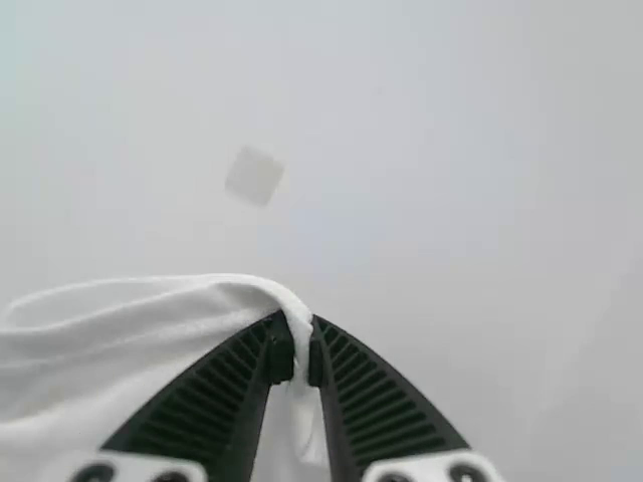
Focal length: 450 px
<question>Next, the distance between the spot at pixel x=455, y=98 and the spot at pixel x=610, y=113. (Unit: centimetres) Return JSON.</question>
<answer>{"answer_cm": 18.4}</answer>
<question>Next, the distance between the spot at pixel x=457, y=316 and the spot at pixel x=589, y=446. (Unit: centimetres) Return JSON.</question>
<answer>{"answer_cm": 28.3}</answer>
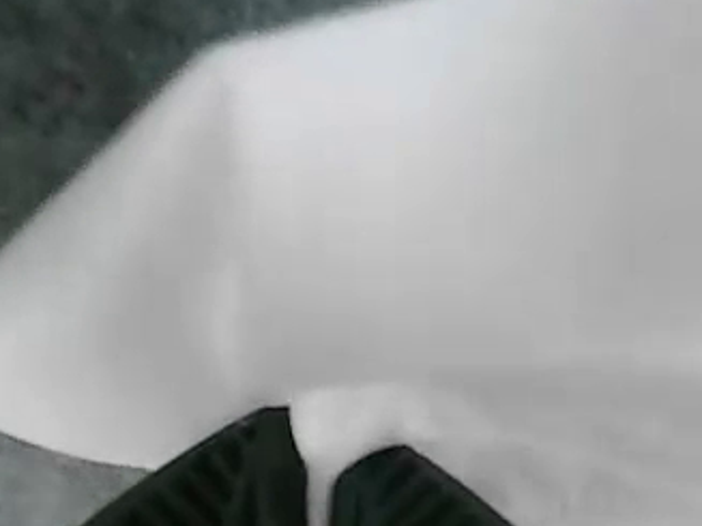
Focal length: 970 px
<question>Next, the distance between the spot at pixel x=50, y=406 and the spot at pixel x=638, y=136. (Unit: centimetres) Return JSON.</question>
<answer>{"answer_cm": 8.1}</answer>
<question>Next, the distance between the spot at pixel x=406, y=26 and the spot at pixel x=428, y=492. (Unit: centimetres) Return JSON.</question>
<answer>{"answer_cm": 5.4}</answer>
